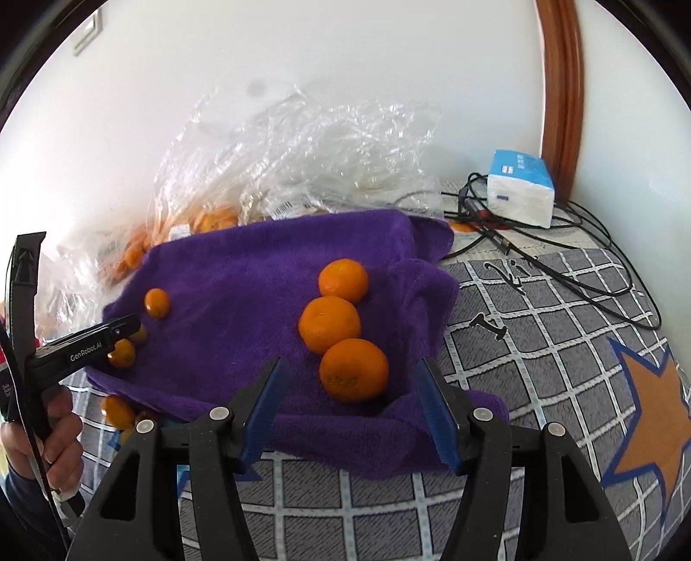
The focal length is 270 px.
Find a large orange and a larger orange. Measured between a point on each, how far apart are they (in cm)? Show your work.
Large orange: at (329, 320), depth ≈ 17.0 cm
Larger orange: at (344, 277), depth ≈ 20.4 cm
Offset across the image ≈ 3.1 cm
Depth offset = 20.4 - 17.0 = 3.4 cm
Distance = √(offset across the image² + depth offset²) = √(3.1² + 3.4²) = 4.6 cm
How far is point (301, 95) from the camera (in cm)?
29.3
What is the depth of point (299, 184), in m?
0.30
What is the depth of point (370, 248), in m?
0.26
